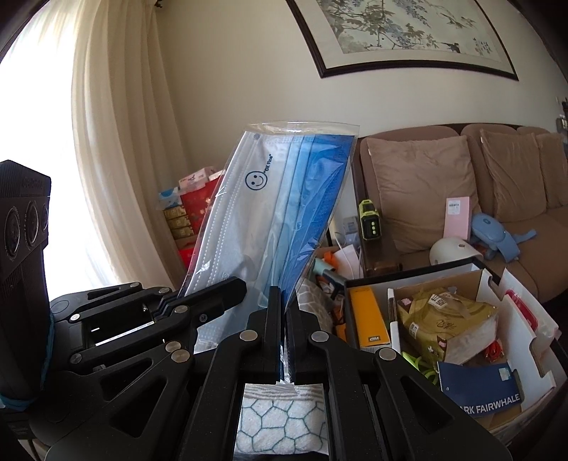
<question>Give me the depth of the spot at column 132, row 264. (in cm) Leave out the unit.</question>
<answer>72.5</answer>
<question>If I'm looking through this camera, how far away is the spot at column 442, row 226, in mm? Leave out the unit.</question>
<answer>711</answer>
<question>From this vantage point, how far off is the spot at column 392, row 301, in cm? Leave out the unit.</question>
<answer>27.9</answer>
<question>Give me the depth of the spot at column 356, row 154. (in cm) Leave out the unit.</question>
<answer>103.9</answer>
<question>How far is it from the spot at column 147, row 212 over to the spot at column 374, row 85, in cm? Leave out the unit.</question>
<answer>134.7</answer>
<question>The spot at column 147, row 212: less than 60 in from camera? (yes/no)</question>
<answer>Yes</answer>
